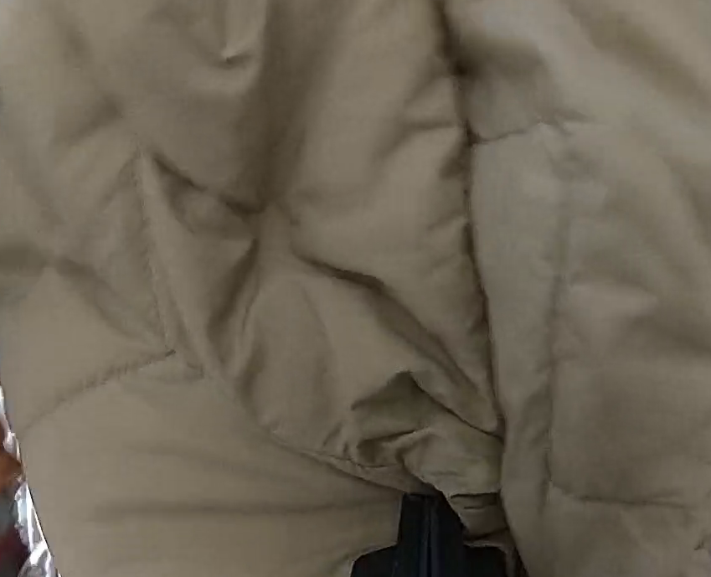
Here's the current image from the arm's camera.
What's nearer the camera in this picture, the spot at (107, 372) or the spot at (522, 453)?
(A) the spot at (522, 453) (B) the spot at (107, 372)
A
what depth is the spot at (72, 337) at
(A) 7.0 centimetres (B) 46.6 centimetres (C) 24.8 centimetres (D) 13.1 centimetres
D
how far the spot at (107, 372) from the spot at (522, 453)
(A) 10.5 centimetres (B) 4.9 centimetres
A
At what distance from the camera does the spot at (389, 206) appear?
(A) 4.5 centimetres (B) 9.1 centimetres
B
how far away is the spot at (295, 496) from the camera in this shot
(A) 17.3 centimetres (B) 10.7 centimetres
B
